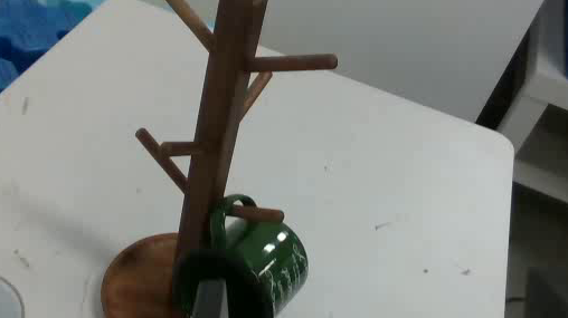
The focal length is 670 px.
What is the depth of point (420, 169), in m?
0.833
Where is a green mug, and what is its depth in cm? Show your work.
Position in the image: (259, 258)
Opposite edges: (206, 248), (286, 304)
Span in pixels = sqrt((286 - 206)^2 + (304 - 248)^2) = 98 px
Physical span ≈ 7.6 cm
Distance = focal length * physical span / span in pixels = 670 * 7.6 / 98 = 52.0 cm
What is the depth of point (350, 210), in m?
0.754
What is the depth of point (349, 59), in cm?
131.6
